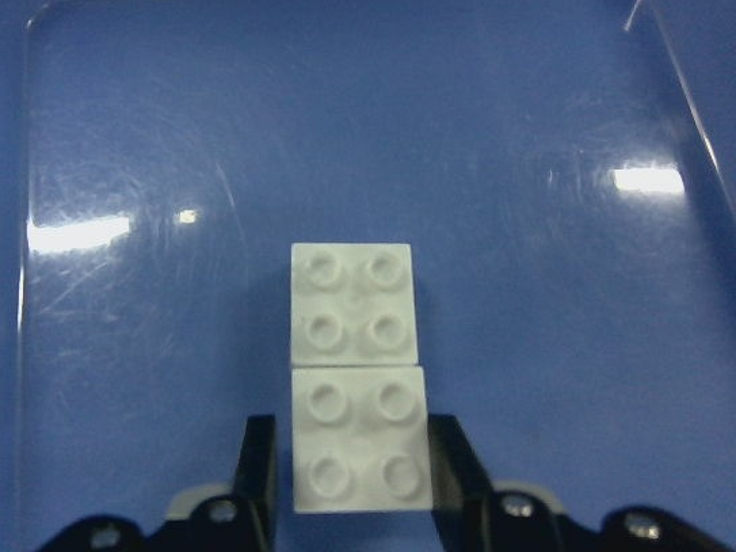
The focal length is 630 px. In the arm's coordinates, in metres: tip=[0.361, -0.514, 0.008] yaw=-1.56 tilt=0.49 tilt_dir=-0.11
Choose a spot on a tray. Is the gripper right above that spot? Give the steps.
Tray: at (153, 94)
Going straight down, the gripper lands at: (352, 457)
Offset right in the image ~ -0.060 m
Offset up in the image ~ 0.112 m
Image right, in the arm's axes = (cos(yaw), sin(yaw)) = (cos(-1.56), sin(-1.56)) = (0.011, -1.000)
Image up, in the arm's axes = (-sin(yaw), cos(yaw)) = (1.000, 0.011)
Move = offset right * image right + offset up * image up = -0.060 * (0.011, -1.000) + 0.112 * (1.000, 0.011) = (0.111, 0.061) m
New position = tip + move = (0.361, -0.514) + (0.111, 0.061) = (0.472, -0.453) m
Distance to move = sqrt(0.111**2 + 0.061**2) = 0.127 m
Lined up (within 0.02 m)? 0.127 >= 0.02, so no
